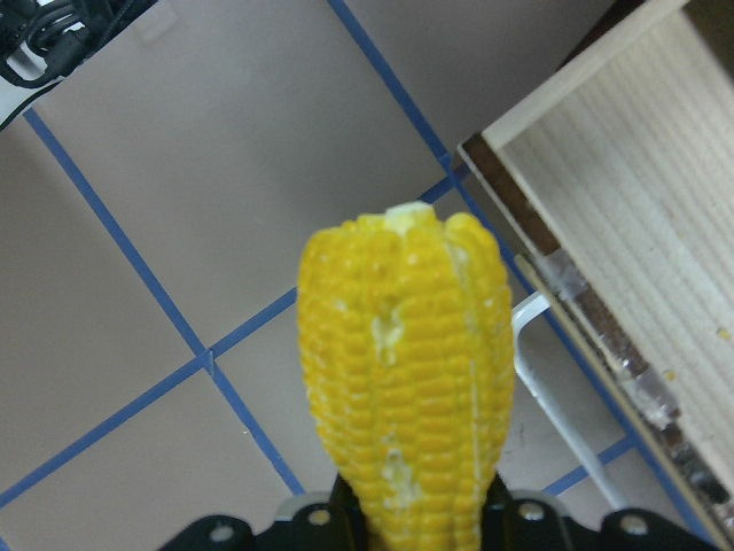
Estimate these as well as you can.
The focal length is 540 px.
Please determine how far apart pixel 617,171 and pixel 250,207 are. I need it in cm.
~26.7 cm
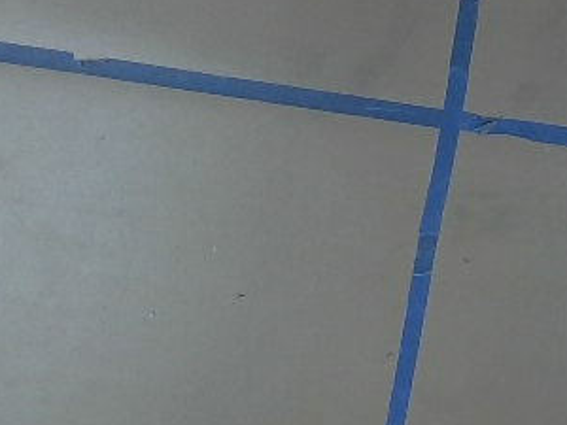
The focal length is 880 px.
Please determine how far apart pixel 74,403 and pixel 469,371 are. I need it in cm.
~21.7 cm
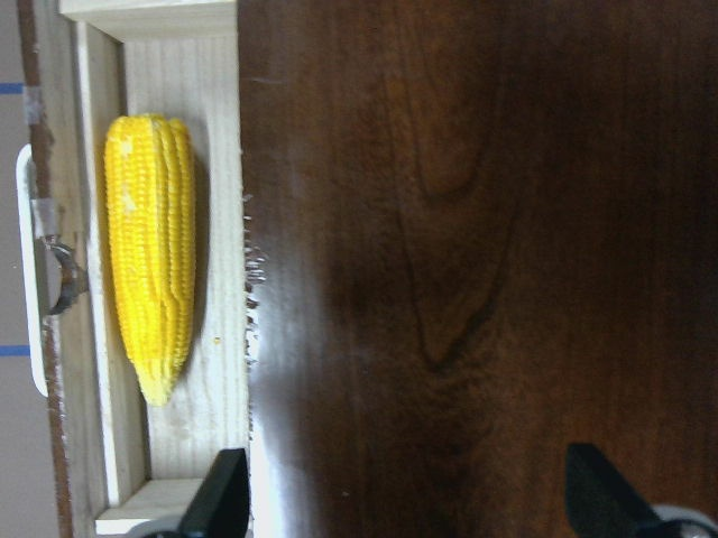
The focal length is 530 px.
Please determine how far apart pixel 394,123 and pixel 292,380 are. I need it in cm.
~12.3 cm
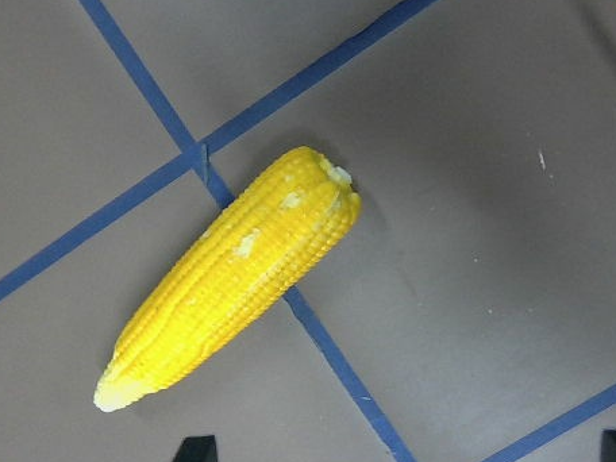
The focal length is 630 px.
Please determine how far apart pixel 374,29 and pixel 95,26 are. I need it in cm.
~15.4 cm
